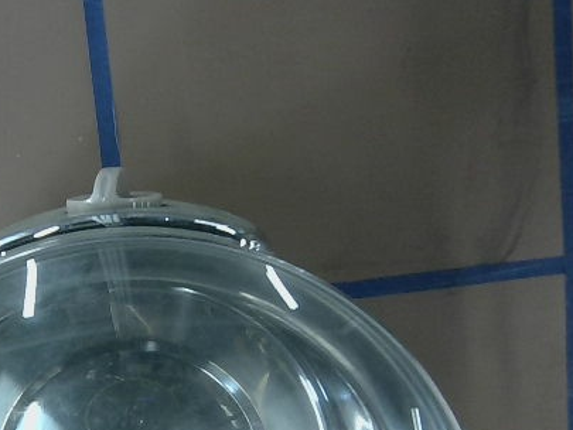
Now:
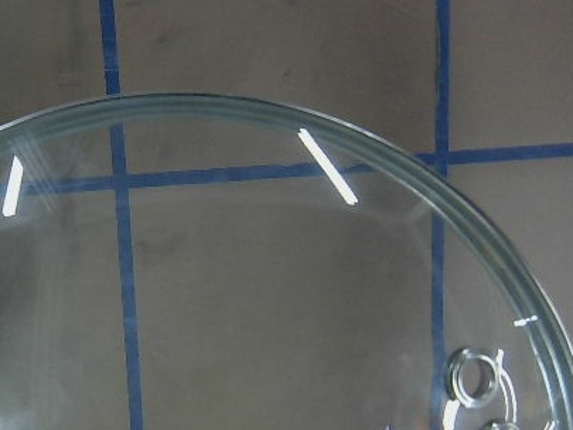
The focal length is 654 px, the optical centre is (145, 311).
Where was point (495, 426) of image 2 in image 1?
out of view
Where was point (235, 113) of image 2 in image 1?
out of view
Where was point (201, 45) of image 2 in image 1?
out of view
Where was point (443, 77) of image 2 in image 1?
out of view
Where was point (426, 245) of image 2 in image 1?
out of view
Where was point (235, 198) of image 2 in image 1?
out of view
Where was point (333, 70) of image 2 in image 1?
out of view
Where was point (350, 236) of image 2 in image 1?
out of view
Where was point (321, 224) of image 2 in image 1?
out of view
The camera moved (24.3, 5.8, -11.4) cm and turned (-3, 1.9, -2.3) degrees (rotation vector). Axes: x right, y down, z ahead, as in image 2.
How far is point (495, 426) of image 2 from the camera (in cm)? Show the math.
Match in image 1: out of view, so can't triangulate
Depth by eye ≈ 37.6 cm
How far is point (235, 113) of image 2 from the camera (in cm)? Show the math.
Match in image 1: out of view, so can't triangulate
Depth by eye ≈ 18.3 cm
